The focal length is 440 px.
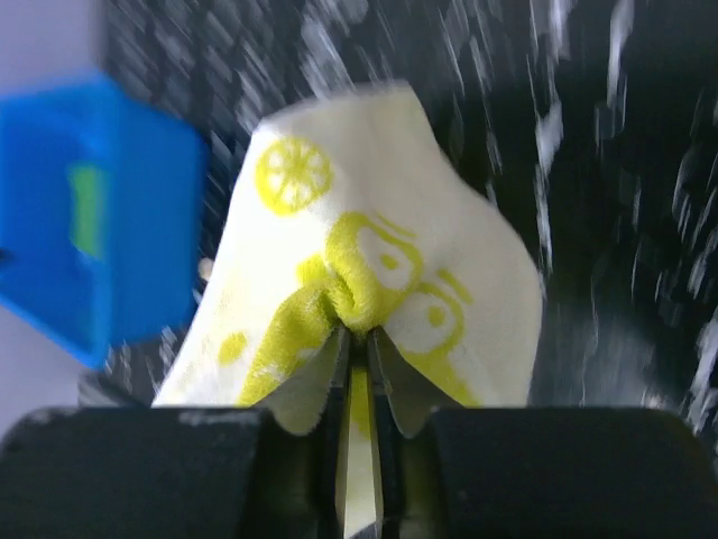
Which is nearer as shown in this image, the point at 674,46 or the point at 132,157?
the point at 674,46

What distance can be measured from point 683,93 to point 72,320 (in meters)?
0.635

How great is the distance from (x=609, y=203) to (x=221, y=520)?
11.39 inches

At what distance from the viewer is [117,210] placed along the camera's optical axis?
0.443 meters

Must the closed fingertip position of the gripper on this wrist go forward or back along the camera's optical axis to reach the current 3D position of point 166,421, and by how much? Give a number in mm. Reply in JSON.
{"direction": "back", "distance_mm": 113}

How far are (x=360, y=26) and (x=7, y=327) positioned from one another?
72.4cm

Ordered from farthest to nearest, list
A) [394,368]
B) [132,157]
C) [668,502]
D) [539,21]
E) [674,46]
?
[132,157] → [539,21] → [674,46] → [394,368] → [668,502]

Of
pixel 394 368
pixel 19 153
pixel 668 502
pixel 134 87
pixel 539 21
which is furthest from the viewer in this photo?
pixel 19 153

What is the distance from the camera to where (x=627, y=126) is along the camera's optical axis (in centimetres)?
25.8

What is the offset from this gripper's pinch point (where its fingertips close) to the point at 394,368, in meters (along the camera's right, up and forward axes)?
(0.009, -0.003, -0.043)

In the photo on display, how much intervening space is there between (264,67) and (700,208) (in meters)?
0.388

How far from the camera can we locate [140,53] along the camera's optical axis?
57.7 centimetres

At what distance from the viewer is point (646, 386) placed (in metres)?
0.262

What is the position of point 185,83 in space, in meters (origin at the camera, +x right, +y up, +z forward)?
(-0.213, 0.228, 0.521)

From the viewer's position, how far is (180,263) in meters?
0.524

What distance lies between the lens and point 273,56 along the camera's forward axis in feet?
1.411

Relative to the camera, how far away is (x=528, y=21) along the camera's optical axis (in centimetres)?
28.6

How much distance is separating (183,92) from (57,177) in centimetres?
33.0

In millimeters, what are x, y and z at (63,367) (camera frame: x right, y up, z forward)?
(-535, -166, 774)

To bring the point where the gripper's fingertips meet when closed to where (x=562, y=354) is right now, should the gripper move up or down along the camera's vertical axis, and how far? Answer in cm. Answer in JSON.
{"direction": "down", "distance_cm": 3.4}

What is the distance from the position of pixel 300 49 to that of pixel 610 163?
291mm

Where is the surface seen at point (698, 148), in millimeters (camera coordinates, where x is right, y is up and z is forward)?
(184, 69, 239)

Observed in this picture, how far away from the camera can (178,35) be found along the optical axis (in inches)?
20.58

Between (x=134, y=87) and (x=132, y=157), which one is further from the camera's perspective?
(x=134, y=87)

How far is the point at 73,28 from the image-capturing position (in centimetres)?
69.5

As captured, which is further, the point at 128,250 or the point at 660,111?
the point at 128,250

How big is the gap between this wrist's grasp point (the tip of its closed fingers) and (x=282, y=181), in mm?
63
